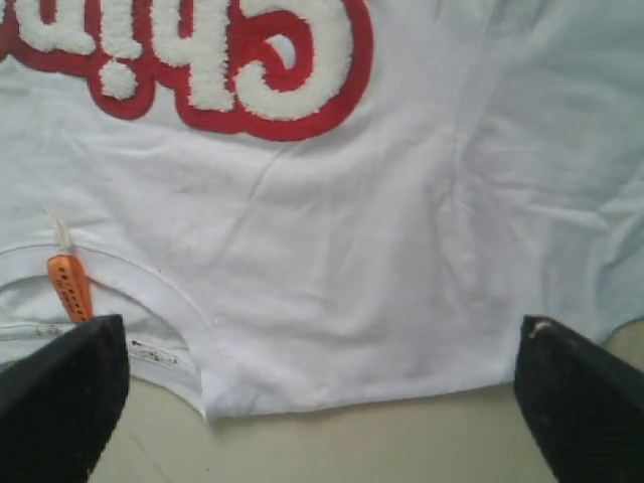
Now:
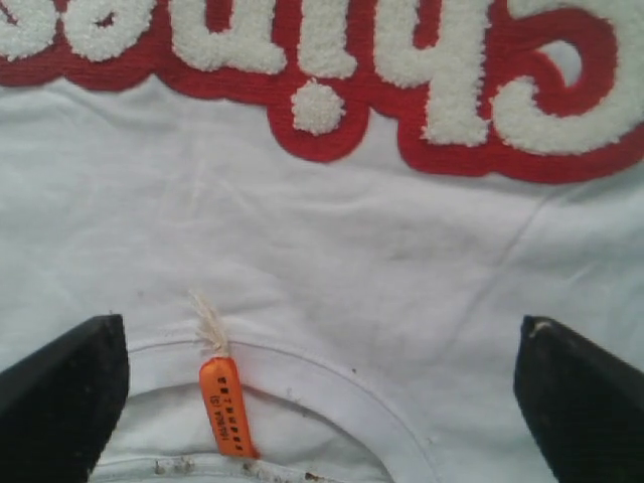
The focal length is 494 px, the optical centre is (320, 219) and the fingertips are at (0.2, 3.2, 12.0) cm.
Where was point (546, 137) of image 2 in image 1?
[273, 106]
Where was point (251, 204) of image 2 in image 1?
[81, 149]
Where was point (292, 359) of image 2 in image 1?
[117, 260]
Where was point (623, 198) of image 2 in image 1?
[330, 153]
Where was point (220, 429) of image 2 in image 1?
[68, 304]
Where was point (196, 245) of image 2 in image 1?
[49, 176]
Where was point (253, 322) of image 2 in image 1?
[91, 233]
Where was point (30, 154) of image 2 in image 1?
out of view
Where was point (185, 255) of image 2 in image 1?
[42, 183]
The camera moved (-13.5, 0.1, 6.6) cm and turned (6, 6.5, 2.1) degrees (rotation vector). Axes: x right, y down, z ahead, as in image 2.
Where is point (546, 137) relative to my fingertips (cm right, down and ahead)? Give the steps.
Same point in image 1: (273, 106)
Lens distortion: small
Corrected for the turn = (273, 106) rotated by (-6, -6.5, -2.1) degrees = (214, 161)
Parallax in x = 214 − 546 = -332 px
Pixels from centre = 214 − 320 = -106 px
Depth = (focal length × move right − pixels from centre × move ahead) ÷ parallax = (494 × (-13.5) − (-106) × 6.6) ÷ (-332) = (-6669 − (-699.6)) ÷ (-332) = -5969.4 ÷ (-332) = 18.0 cm
Right of the camera = (x − centre x) × depth ÷ focal length = (546 − 320) × 18.0 ÷ 494 = 8.2 cm
Down from the camera = (y − centre y) × depth ÷ focal length = (137 − 219) × 18.0 ÷ 494 = -3.0 cm
From the fingertips = (right, down, depth) − fingertips = (8.2, -3.0, 18.0) − (0.2, 3.2, 12.0) = (8.0, -6.2, 6.0) cm
Would the fingertips close on that exact spot? no
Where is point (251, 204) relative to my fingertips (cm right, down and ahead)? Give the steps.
Same point in image 1: (81, 149)
Lens distortion: small
Corrected for the turn = (81, 149) rotated by (-6, -6.5, -2.1) degrees = (8, 209)
Parallax in x = 8 − 251 = -243 px
Pixels from centre = 8 − 320 = -312 px
Depth = (focal length × move right − pixels from centre × move ahead) ÷ parallax = (494 × (-13.5) − (-312) × 6.6) ÷ (-243) = (-6669 − (-2059.2)) ÷ (-243) = -4609.8 ÷ (-243) = 19.0 cm
Right of the camera = (x − centre x) × depth ÷ focal length = (251 − 320) × 19.0 ÷ 494 = -2.7 cm
Down from the camera = (y − centre y) × depth ÷ focal length = (204 − 219) × 19.0 ÷ 494 = -0.6 cm
From the fingertips = (right, down, depth) − fingertips = (-2.7, -0.6, 19.0) − (0.2, 3.2, 12.0) = (-2.9, -3.8, 7.0) cm
Would the fingertips close on that exact spot? no
